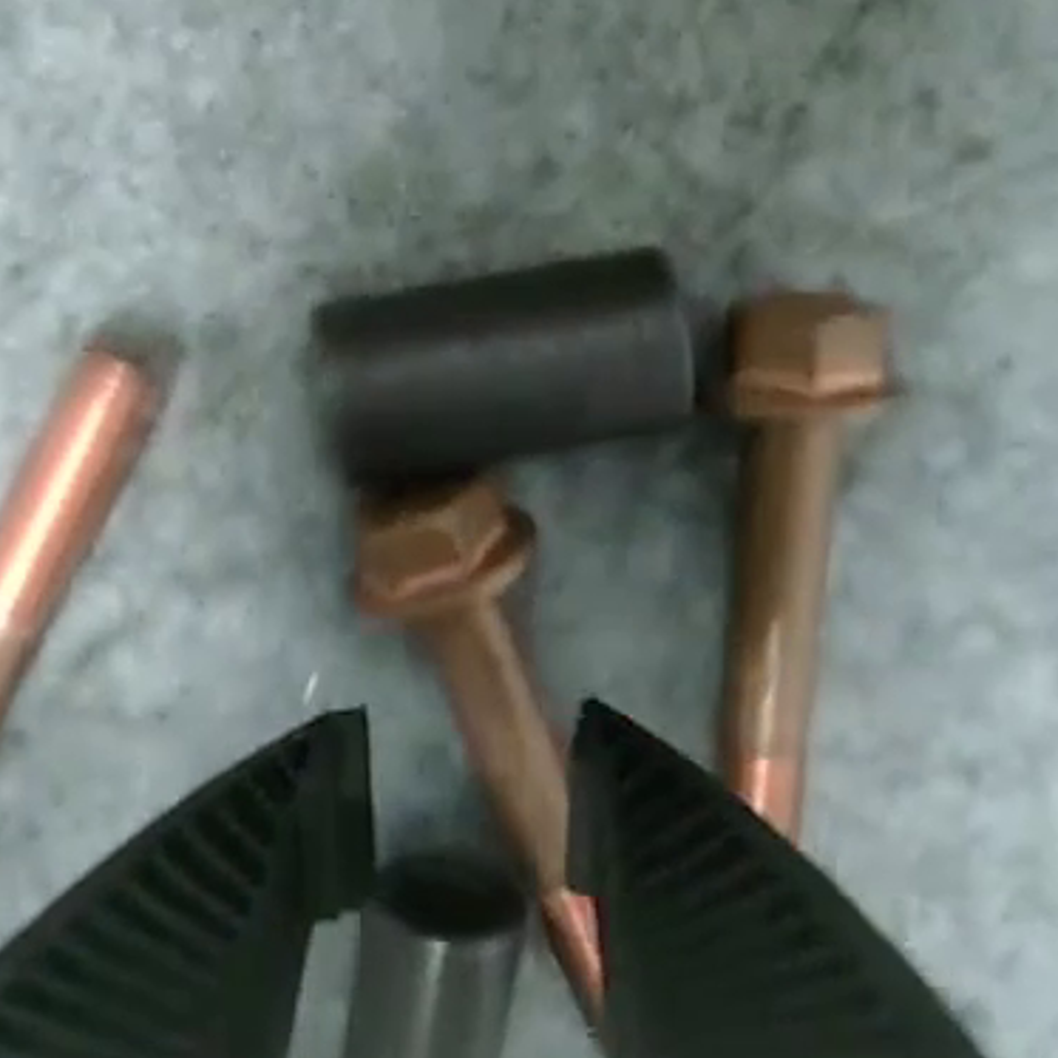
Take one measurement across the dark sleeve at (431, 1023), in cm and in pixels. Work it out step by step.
Actual span ≈ 1.7 cm
Edges: (349, 1011), (506, 1034)
Span in pixels = √((506 − 349)² + (1034 − 1011)²) = 159 px
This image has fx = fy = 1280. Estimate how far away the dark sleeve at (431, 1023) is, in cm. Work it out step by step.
Distance = focal length × actual span / span in pixels = 1280 × 1.7 / 159 = 13.7 cm
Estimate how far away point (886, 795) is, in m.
0.14
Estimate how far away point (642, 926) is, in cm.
9.3
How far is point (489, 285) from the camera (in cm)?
11.7
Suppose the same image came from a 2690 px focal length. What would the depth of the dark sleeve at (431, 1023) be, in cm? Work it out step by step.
Distance = focal length × actual span / span in pixels = 2690 × 1.7 / 159 = 28.8 cm
